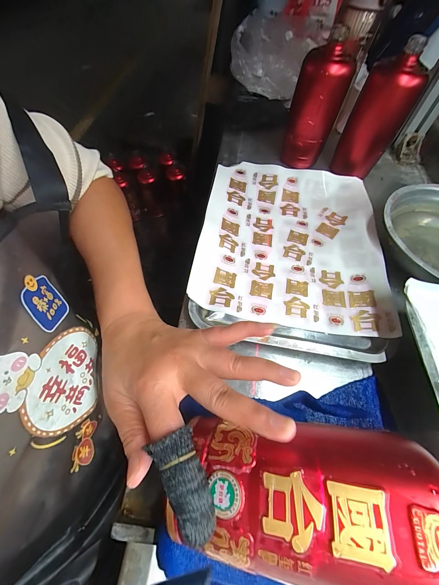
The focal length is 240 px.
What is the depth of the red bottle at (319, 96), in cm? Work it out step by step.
Endpoints: (344, 26), (291, 168)
Actual size: about 26.3 cm
Apparent size = sqrt((344 - 291)^2 + (168 - 26)^2) = 152 px
Distance from the camera = focal length * actual size / apparent size = 240 * 26.3 / 152 = 41.5 cm
